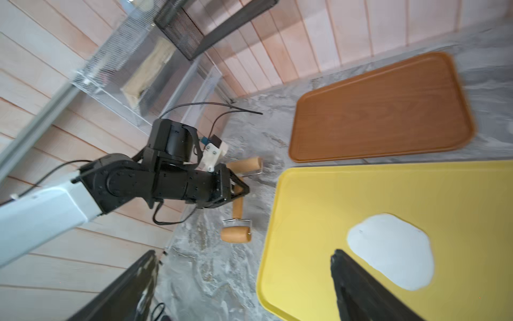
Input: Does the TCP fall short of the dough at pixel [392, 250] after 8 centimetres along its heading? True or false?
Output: True.
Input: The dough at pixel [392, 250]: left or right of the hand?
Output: right
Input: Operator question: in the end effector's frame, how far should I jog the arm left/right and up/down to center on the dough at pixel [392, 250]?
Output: 21.8 centimetres right, then 14.9 centimetres down.
